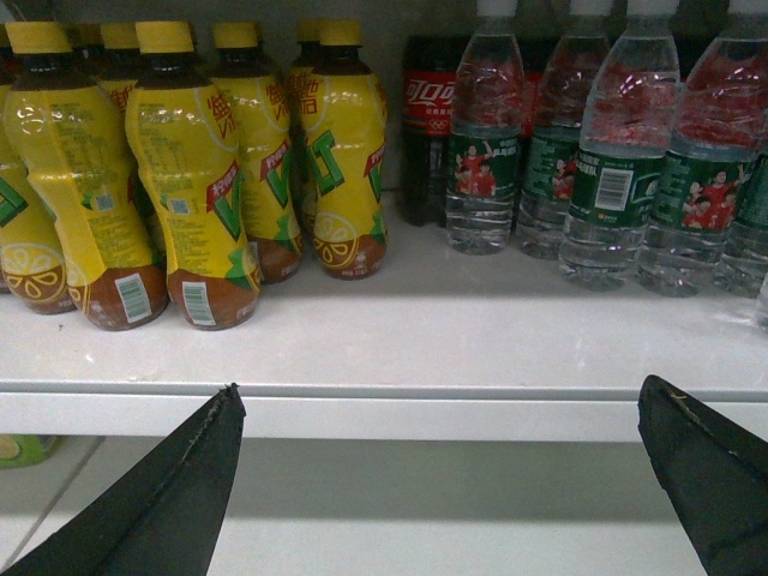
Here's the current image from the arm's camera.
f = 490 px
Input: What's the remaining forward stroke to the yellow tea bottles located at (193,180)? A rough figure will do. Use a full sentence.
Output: Along where the gripper points, the separation between its tips and the yellow tea bottles located at (193,180) is 23 centimetres.
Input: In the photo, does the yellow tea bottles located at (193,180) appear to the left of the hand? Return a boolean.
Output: True
